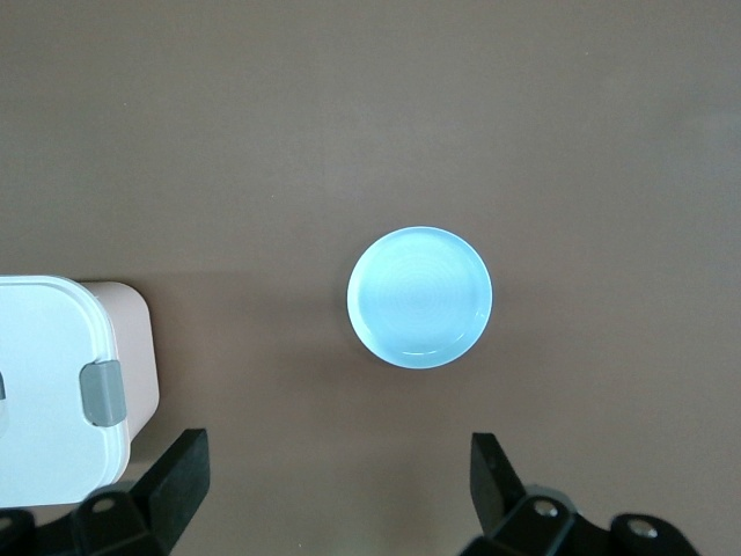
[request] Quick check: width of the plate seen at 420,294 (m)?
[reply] 0.183 m
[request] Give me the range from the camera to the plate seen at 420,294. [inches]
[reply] 22.9 in
